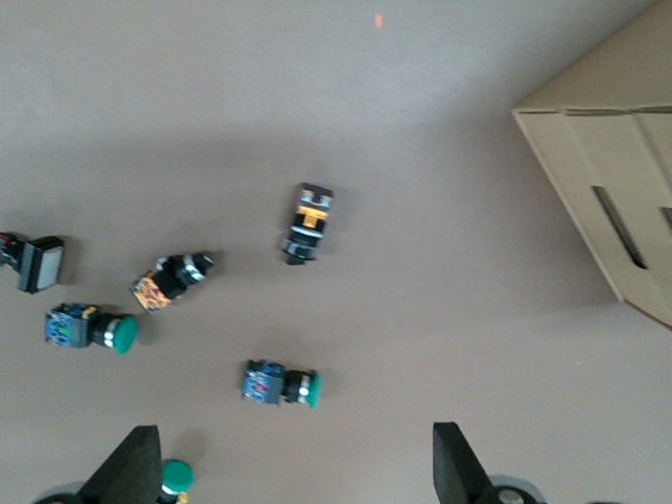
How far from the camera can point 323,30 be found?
40.7cm

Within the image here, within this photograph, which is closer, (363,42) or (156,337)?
(363,42)

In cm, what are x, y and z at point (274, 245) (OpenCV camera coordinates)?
(-6.1, -0.6, 45.8)

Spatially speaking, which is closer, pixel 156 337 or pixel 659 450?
pixel 156 337

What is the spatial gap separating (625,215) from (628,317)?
0.19 meters

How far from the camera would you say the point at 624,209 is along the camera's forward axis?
1.170 feet

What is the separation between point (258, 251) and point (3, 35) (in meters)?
0.29

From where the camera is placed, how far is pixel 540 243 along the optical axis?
47.3cm

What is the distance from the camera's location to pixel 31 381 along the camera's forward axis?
1.594 feet

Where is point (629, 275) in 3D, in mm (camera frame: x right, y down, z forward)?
(272, 22, 431)

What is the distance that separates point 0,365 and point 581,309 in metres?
0.62

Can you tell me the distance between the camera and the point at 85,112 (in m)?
0.41

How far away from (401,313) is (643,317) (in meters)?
0.27

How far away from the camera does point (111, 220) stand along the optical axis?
44.3cm

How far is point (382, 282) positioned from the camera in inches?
18.72

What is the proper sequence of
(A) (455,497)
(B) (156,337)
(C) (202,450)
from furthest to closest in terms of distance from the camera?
(C) (202,450)
(B) (156,337)
(A) (455,497)

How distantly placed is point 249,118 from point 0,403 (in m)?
0.41

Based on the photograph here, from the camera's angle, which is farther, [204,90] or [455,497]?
[204,90]

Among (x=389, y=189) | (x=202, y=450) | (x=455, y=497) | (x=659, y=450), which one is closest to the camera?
(x=455, y=497)

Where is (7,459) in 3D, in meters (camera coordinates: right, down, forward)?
(-0.373, 0.235, 0.511)

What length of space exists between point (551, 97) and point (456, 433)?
332 mm

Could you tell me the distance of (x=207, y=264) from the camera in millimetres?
444

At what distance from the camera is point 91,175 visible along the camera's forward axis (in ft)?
1.41
